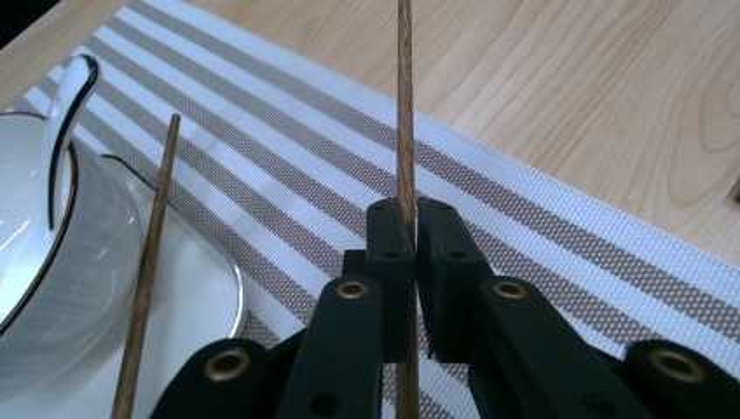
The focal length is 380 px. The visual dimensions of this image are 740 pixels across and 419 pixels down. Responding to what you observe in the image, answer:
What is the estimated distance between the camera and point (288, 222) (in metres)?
0.187

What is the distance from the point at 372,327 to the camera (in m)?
0.062

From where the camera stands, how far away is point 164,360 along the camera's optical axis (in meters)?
0.169

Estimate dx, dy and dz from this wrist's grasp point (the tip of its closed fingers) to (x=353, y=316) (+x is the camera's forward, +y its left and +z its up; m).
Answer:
(-0.048, 0.013, -0.012)

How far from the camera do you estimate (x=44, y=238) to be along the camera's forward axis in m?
0.155

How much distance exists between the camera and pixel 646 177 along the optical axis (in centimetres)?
15.9

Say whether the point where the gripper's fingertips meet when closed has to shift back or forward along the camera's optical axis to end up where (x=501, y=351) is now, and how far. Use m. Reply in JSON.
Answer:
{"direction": "back", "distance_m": 0.052}

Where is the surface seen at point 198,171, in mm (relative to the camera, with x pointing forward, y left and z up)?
(212, 96, 21)

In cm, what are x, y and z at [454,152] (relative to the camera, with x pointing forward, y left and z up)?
(18.3, -4.2, 2.7)

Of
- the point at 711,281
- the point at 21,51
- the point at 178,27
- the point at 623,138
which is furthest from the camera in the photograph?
the point at 21,51

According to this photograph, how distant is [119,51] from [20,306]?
0.230m

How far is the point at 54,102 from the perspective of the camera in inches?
5.27

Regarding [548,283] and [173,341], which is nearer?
[548,283]

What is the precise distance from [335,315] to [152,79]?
258 mm

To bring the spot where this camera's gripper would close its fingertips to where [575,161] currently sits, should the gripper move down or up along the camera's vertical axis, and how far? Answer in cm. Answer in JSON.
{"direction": "up", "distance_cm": 2.8}

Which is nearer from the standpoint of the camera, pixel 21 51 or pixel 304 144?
pixel 304 144

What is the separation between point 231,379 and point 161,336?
0.146 meters

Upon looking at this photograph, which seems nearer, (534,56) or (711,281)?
(711,281)

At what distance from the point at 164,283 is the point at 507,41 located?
0.713 feet

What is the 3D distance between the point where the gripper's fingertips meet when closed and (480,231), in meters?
0.065

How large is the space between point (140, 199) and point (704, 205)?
261 millimetres

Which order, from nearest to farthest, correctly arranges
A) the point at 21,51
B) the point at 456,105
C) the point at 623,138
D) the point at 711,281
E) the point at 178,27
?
1. the point at 711,281
2. the point at 623,138
3. the point at 456,105
4. the point at 178,27
5. the point at 21,51

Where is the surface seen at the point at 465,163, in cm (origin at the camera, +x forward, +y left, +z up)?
(18.0, -4.6, 2.2)

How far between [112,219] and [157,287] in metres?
0.053

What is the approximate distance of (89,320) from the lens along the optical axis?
0.138 metres

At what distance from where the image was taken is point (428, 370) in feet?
0.472

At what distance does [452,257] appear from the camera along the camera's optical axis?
0.258ft
